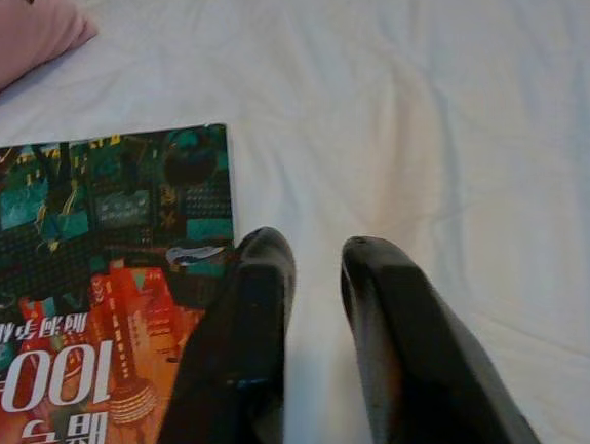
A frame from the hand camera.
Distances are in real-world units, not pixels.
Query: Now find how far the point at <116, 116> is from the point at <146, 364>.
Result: 179 millimetres
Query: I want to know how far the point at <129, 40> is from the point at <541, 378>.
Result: 363 millimetres
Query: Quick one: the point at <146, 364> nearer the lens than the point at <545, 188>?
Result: yes
